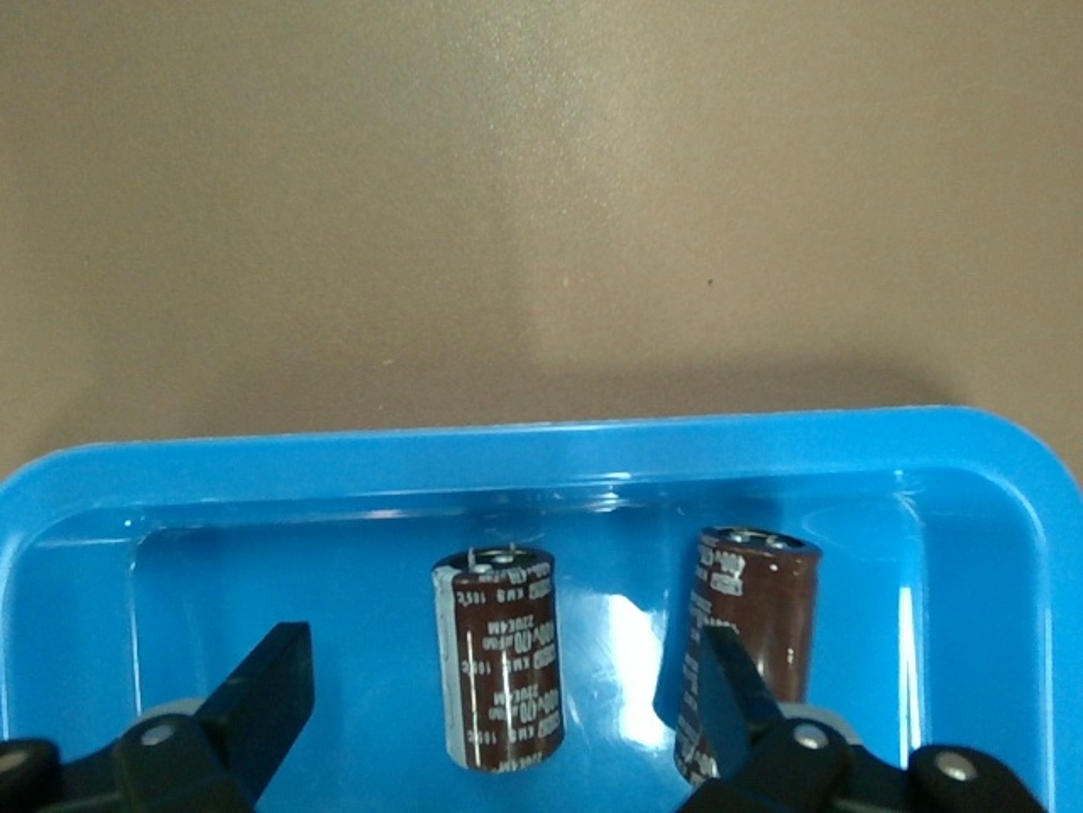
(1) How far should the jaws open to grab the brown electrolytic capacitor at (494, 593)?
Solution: 2.7 centimetres
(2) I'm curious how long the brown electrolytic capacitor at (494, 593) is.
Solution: 5.0 centimetres
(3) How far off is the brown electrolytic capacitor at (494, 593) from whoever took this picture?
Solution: 14.6 centimetres
